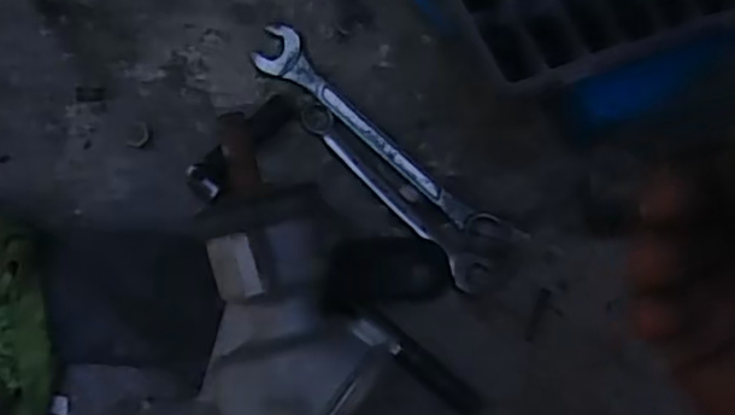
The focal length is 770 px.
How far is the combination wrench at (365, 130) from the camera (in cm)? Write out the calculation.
Edges: (265, 28), (475, 221)
Physical size across the view ≈ 18.7 cm
Size in pixels = √((475 − 265)² + (221 − 28)²) = 285 px
Depth = focal length × physical size ÷ size in pixels = 770 × 18.7 ÷ 285 = 50.5 cm
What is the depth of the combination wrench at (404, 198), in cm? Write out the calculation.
Edges: (316, 104), (491, 286)
Physical size across the view ≈ 16.2 cm
Size in pixels = √((491 − 316)² + (286 − 104)²) = 252 px
Depth = focal length × physical size ÷ size in pixels = 770 × 16.2 ÷ 252 = 49.5 cm
